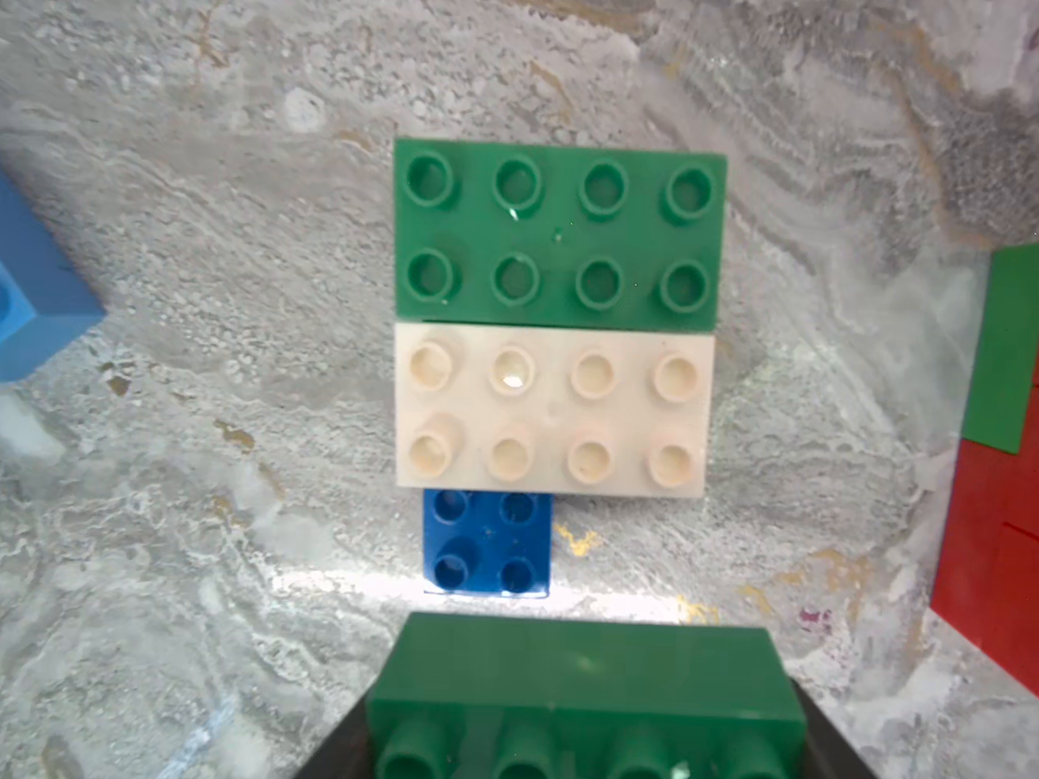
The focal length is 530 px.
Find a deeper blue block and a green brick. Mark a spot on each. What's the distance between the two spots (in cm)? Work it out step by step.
Deeper blue block: at (488, 532), depth ≈ 13.0 cm
Green brick: at (546, 236), depth ≈ 10.3 cm
Offset in the image plane ≈ 6.1 cm
Depth offset = 13.0 - 10.3 = 2.7 cm
Distance = sqrt(offset in the image plane^2 + depth offset^2) = sqrt(6.1^2 + 2.7^2) = 6.7 cm
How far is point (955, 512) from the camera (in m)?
0.148
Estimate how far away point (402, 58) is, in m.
0.134
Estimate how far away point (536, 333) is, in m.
0.105
